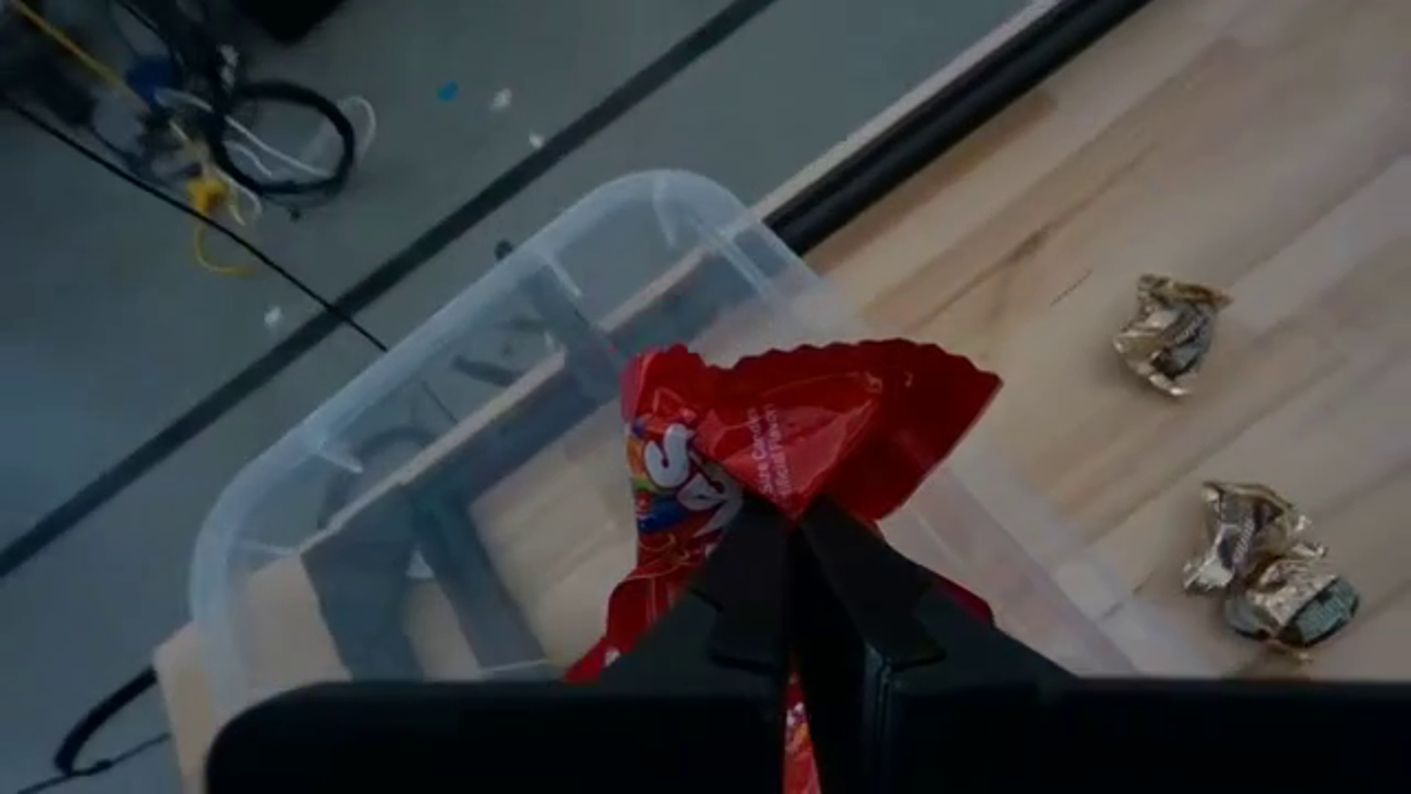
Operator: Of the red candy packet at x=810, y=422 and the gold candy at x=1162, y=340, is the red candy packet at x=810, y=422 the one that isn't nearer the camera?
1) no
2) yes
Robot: 1)
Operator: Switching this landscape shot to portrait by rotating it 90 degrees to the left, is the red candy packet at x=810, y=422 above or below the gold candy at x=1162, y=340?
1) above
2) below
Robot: 2)
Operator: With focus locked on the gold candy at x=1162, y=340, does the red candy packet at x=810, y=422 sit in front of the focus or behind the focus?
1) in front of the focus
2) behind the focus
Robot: 1)
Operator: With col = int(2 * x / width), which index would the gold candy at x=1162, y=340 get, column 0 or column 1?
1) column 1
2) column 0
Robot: 1)
